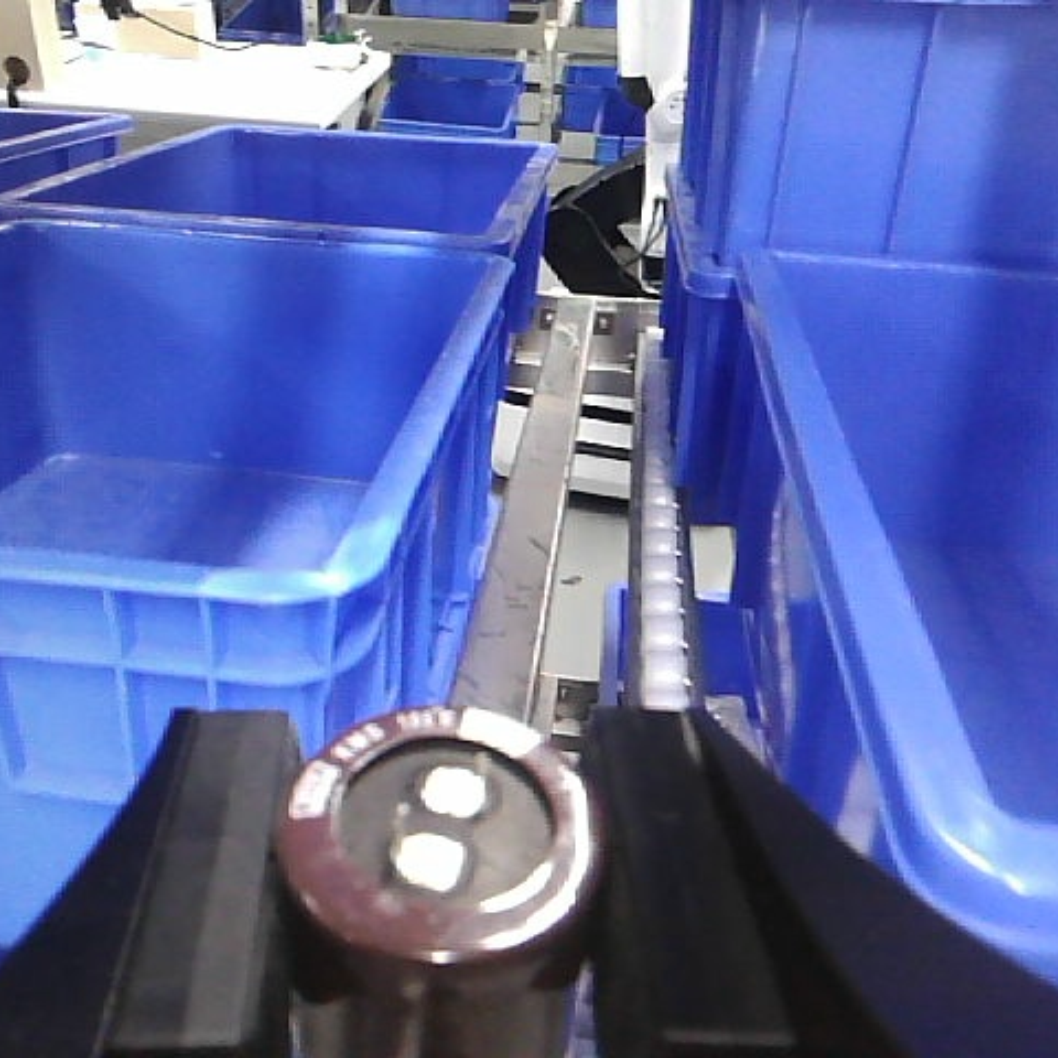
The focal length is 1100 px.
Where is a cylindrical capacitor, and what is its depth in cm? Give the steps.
Location: (435, 838)
Endpoints: (287, 882), (594, 882)
Size in the image = 594 - 287 = 307 px
Actual size ~ 2.4 cm
Depth = focal length * actual size / size in the image = 1100 * 2.4 / 307 = 8.6 cm
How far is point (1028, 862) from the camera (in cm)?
20.1
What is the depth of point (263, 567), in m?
0.62
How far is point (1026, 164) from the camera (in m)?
0.58
